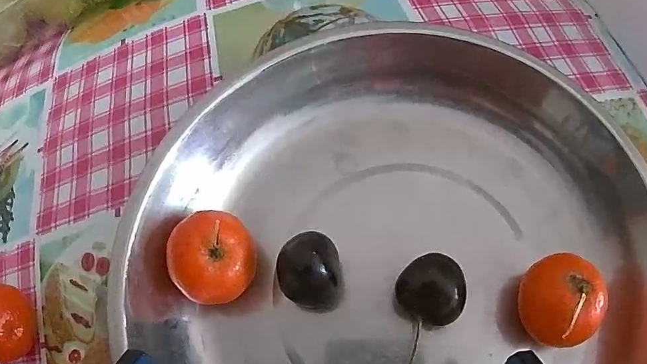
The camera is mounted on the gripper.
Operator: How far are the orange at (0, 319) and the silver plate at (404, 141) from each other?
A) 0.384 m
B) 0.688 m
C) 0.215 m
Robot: C)
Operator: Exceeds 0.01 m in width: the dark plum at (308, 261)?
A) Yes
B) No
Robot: A)
